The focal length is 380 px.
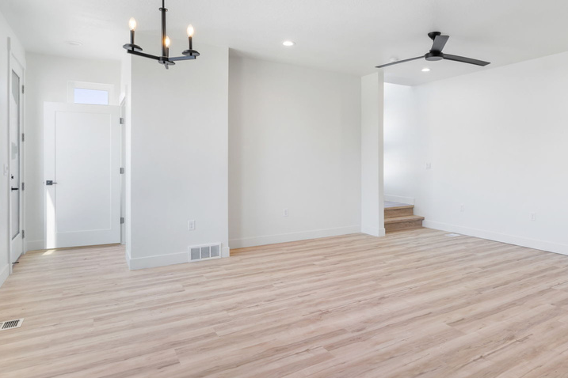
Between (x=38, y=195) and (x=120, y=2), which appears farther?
(x=38, y=195)

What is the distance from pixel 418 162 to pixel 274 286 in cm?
430

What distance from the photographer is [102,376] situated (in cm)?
245

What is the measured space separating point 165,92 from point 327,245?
3.04 metres

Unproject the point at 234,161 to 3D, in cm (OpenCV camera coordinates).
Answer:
(-68, -41, 559)

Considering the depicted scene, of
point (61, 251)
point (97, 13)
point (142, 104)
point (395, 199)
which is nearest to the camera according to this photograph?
point (97, 13)

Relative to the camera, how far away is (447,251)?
16.5ft

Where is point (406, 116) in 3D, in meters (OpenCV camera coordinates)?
(2.45, -1.44, 7.22)

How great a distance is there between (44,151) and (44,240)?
126 cm

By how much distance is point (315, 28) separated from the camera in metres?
4.12

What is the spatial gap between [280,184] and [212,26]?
8.37ft

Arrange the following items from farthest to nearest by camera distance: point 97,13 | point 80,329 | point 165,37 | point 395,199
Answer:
point 395,199, point 97,13, point 80,329, point 165,37

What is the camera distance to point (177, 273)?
14.9ft

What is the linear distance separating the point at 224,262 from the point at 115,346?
219cm

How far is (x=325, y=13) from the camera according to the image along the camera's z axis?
12.1ft

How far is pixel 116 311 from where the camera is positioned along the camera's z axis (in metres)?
3.46

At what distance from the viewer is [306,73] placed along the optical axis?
5.97 meters

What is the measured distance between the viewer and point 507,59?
4.98 m

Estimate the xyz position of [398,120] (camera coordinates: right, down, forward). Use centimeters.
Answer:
(235, -141, 750)

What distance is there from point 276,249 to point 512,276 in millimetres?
3012

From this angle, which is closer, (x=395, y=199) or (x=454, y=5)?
(x=454, y=5)

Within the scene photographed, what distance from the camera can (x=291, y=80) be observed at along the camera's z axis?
19.2ft

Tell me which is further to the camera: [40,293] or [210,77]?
[210,77]
